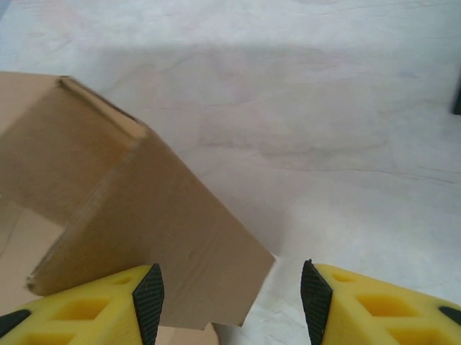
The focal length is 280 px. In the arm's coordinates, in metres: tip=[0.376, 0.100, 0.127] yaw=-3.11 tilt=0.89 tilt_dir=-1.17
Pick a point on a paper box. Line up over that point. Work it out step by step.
Paper box: pixel (99, 201)
Spot straight below the gripper: (301, 278)
Offset right in the image ≈ -0.022 m
Offset up in the image ≈ 0.021 m
Image right, in the arm's axes = (cos(yaw), sin(yaw)) = (cos(-3.11), sin(-3.11)) = (-1.000, -0.032)
Image up, in the arm's axes = (-sin(yaw), cos(yaw)) = (0.032, -1.000)
Move = offset right * image right + offset up * image up = -0.022 * (-1.000, -0.032) + 0.021 * (0.032, -1.000) = (0.023, -0.020) m
New position = tip + move = (0.376, 0.100) + (0.023, -0.020) = (0.399, 0.080) m
Distance to move = sqrt(0.023^2 + (-0.020)^2) = 0.030 m
Lined up to begin with (within 0.02 m)? 0.030 >= 0.02, so no
